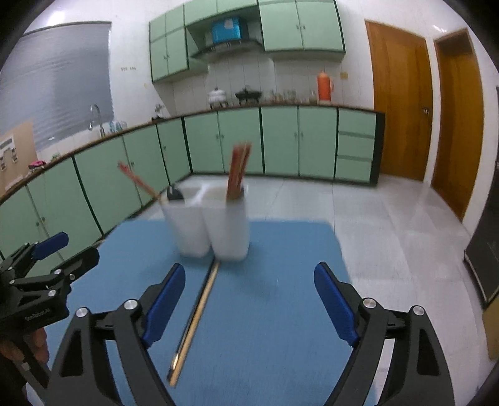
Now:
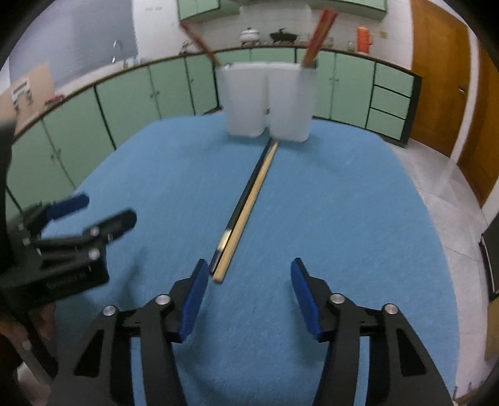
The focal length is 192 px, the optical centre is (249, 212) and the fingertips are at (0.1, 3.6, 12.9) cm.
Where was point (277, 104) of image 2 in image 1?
[214, 232]
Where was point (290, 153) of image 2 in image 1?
[229, 276]
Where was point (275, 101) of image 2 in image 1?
[212, 230]
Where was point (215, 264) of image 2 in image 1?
[170, 376]
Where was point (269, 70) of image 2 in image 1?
[203, 208]
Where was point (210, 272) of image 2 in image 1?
[168, 381]
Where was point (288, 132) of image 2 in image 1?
[227, 252]
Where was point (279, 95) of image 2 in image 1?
[213, 226]
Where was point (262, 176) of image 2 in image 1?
[201, 308]
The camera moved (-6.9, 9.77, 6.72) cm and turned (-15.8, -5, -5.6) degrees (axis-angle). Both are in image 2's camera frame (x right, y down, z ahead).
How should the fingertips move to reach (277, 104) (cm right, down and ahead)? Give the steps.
In image 1: (214, 232)
Lens distortion: too large to triangulate
Depth ≈ 23.9 cm
Right of the camera ≈ 4.0 cm
Down from the camera ≈ -15.3 cm
From the fingertips = (right, down, depth) - fingertips = (4.0, -15.3, 23.9) - (0.1, 3.6, 12.9) = (3.9, -18.9, 11.0) cm
Would closing now pinch that exact spot? no
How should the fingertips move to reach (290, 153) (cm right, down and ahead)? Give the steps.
In image 1: (229, 276)
Lens distortion: too large to triangulate
Depth ≈ 25.3 cm
Right of the camera ≈ 5.7 cm
Down from the camera ≈ -8.2 cm
From the fingertips = (right, down, depth) - fingertips = (5.7, -8.2, 25.3) - (0.1, 3.6, 12.9) = (5.6, -11.8, 12.4) cm
Would closing now pinch that exact spot? no
